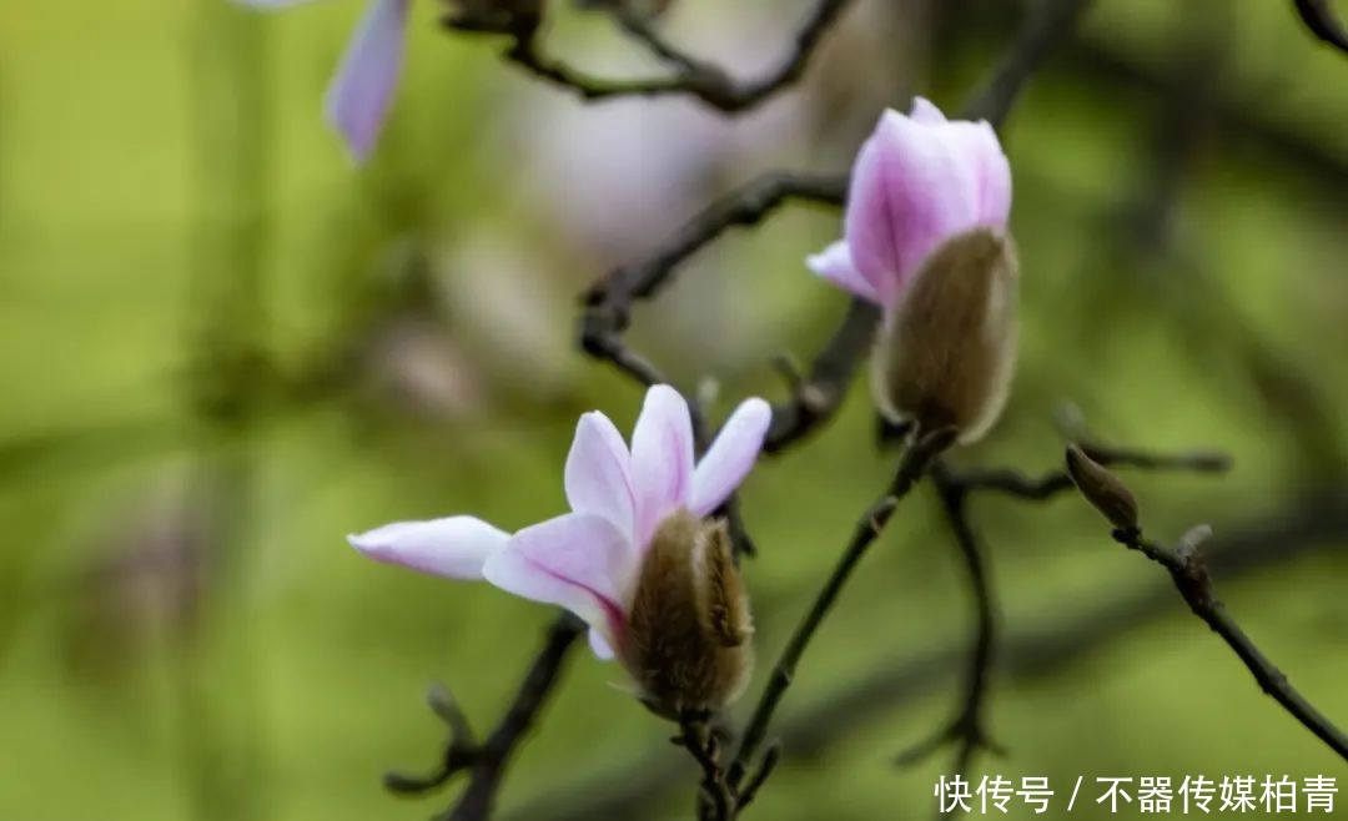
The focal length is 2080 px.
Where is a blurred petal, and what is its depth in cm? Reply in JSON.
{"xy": [660, 458], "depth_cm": 27.9}
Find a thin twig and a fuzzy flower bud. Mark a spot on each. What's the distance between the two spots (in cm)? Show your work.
Thin twig: at (833, 588), depth: about 29.6 cm
Fuzzy flower bud: at (624, 552), depth: about 28.7 cm
Offset across the image: about 3.0 cm
Depth offset = 29.6 - 28.7 = 0.9 cm
Straight-line distance = sqrt(offset across the image^2 + depth offset^2) = sqrt(3.0^2 + 0.9^2) = 3.1 cm
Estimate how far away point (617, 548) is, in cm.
28.5
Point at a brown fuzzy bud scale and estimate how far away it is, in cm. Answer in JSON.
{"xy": [952, 338], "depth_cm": 30.7}
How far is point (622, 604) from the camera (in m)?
0.292
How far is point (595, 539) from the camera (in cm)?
28.1
